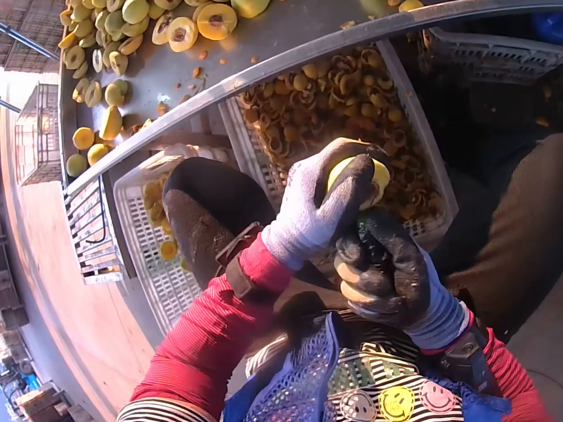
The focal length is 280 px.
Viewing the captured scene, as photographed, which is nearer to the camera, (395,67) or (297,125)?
(395,67)

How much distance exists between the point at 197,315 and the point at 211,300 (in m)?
0.025

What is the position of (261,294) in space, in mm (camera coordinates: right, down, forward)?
(-21, 86, 285)

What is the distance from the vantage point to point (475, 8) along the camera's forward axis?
19.4 centimetres

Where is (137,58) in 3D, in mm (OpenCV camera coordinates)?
(-310, -316, 480)

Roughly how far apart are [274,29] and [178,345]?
0.431 meters

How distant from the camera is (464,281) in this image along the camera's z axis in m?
0.276

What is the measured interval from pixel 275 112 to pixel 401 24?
0.374m

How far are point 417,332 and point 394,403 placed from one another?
8.1 centimetres

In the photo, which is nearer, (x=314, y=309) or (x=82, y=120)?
(x=314, y=309)

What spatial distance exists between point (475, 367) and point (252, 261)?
0.241 metres

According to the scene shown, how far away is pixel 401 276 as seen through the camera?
22.0cm

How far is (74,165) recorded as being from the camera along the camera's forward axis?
21.75 inches

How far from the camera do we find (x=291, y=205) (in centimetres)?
26.9

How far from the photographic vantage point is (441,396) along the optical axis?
17.3cm

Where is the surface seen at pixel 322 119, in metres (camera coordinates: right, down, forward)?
(0.085, -0.191, 0.566)

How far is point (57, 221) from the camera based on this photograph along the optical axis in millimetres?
1595

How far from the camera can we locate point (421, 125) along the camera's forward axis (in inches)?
15.83

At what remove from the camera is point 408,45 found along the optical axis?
1.992ft

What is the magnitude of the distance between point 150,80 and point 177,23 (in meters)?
0.131
